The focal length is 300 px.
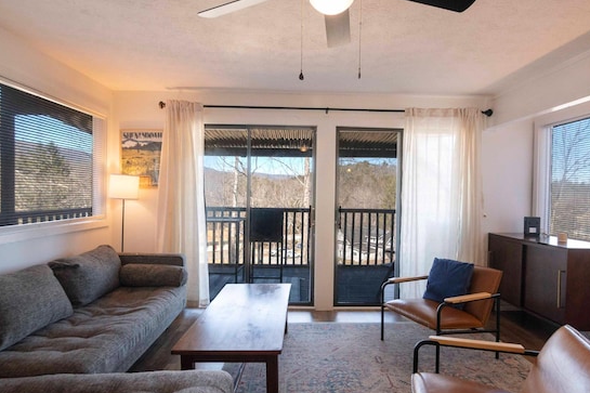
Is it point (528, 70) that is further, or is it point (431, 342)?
point (528, 70)

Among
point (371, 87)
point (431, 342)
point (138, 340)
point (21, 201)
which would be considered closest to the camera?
point (431, 342)

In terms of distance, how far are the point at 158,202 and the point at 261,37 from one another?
83.4 inches

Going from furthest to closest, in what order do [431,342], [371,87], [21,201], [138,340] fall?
[371,87], [21,201], [138,340], [431,342]

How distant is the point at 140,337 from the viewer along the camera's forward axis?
2119mm

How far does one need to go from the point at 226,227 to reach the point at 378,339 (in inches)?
87.9

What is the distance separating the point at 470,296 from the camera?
2.34 m

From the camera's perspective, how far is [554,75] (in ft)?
8.53

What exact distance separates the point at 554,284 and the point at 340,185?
2241 mm

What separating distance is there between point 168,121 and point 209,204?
1.03 metres

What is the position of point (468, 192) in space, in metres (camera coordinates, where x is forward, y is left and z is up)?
(3.29, -1.95, 0.05)

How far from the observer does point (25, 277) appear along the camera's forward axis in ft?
6.92

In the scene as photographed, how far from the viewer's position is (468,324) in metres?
2.28

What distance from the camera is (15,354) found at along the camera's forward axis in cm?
174

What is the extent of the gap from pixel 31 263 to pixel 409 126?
379 centimetres

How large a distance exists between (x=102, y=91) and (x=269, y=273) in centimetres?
297

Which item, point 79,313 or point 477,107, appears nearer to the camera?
point 79,313

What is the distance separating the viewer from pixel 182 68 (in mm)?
2951

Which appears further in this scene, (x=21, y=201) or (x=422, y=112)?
(x=422, y=112)

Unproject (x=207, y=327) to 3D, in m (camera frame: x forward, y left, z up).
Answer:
(2.05, 0.58, -0.88)

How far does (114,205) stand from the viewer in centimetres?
364

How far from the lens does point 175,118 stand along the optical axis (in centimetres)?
343

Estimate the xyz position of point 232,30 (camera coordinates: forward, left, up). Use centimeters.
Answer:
(221, 45, 120)
